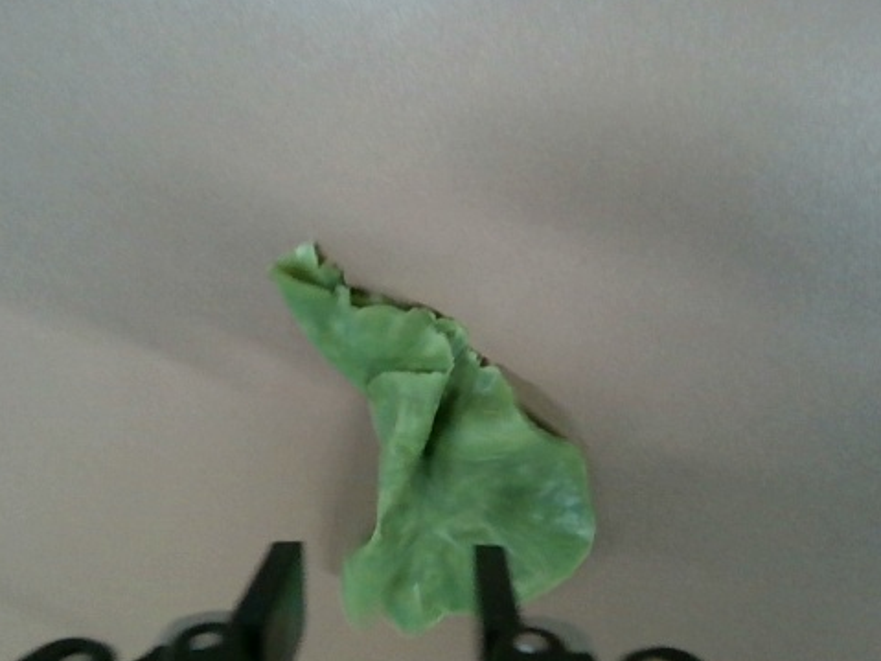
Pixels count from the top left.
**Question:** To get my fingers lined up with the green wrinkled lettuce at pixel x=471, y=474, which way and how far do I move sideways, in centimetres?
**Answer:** Something like 2.4 cm right.

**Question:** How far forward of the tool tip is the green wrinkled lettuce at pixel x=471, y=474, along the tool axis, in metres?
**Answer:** 0.074 m along the approach axis.

